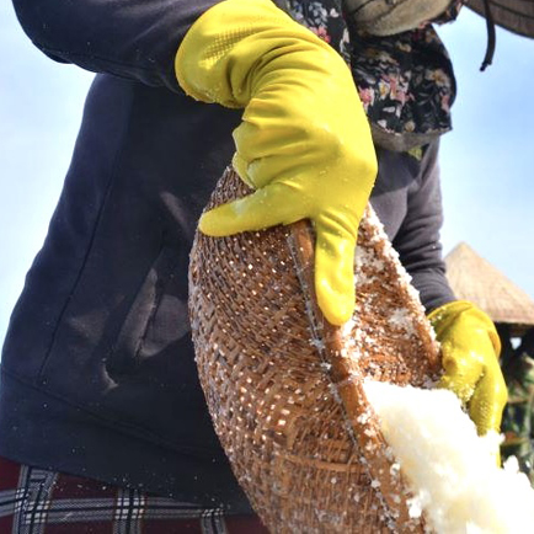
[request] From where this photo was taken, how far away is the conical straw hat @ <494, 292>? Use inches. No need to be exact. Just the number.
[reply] 138
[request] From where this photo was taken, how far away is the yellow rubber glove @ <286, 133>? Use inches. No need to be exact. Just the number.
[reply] 39
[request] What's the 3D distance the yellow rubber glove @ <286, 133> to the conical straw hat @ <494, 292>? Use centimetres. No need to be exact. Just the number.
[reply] 257
